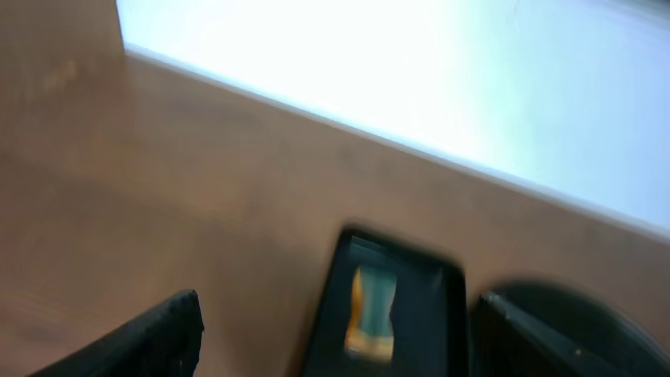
**Question:** Give me the range from the camera to the spot at (70, 113). No need to be exact.
**Answer:** 557 millimetres

**Question:** Give me the range from the camera to the spot at (20, 193). No need to be exact.
**Answer:** 436 millimetres

**Question:** Give me the range from the camera to the spot at (159, 19). No need to be exact.
**Answer:** 654 millimetres

**Question:** Give me the range from the camera to the spot at (407, 202). No need to be exact.
**Answer:** 611 millimetres

